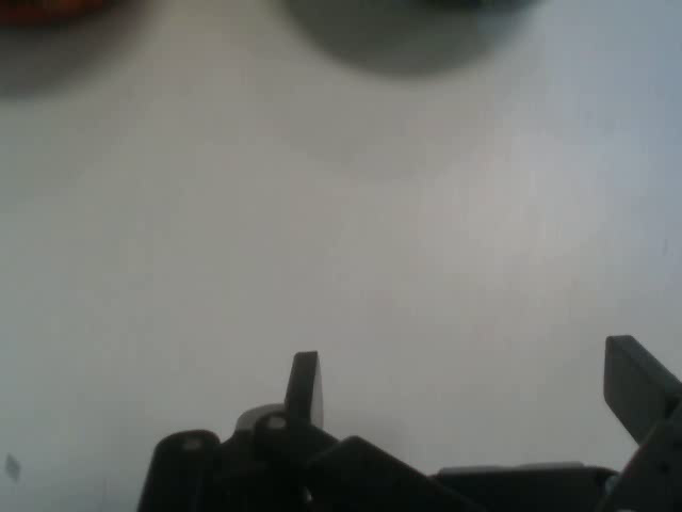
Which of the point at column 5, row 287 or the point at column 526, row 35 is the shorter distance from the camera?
The point at column 5, row 287.
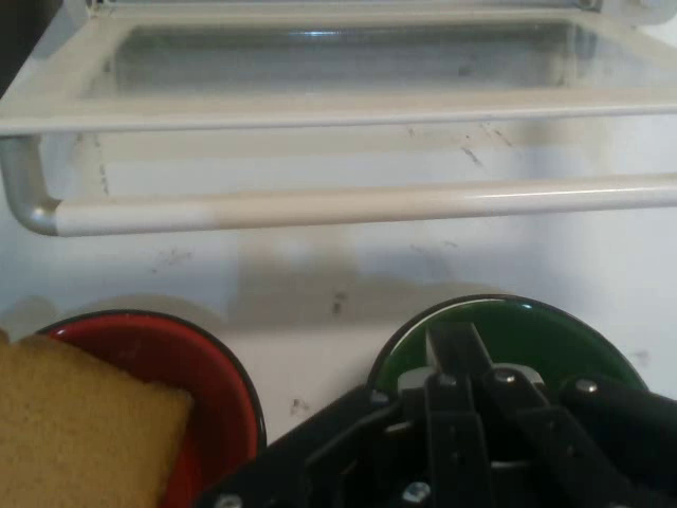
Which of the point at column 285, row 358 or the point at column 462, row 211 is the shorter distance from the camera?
The point at column 462, row 211.
